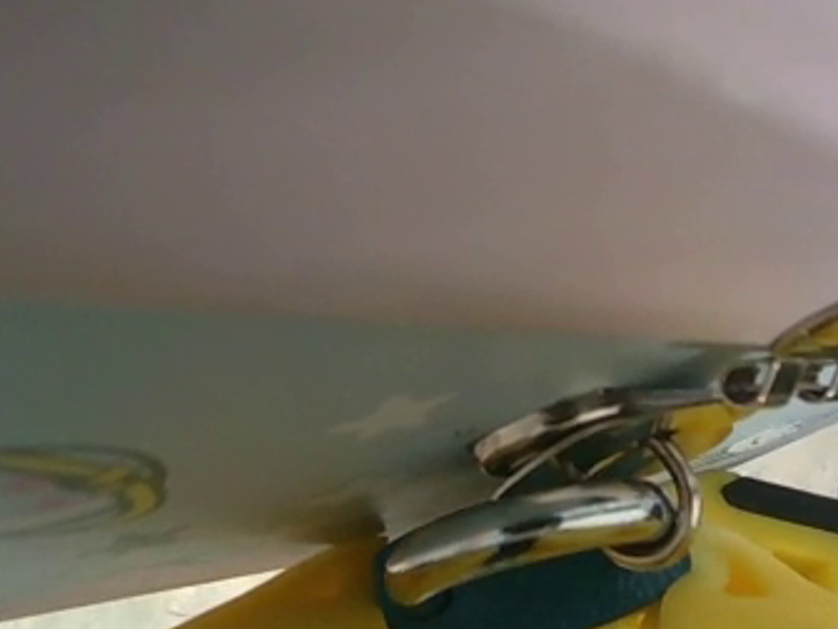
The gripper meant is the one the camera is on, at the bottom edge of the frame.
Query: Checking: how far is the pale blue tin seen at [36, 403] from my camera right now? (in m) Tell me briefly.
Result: 0.051 m, roughly.
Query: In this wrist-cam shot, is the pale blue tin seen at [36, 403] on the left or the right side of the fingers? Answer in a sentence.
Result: The answer is left.
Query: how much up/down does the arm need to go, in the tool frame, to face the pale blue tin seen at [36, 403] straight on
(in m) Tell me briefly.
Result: Target offset 0.042 m up.
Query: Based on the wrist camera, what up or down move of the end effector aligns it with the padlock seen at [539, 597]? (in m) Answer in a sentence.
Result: Move 0.017 m up.
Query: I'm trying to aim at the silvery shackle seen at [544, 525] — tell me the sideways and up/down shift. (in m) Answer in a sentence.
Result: Translate 0.001 m right and 0.024 m up.
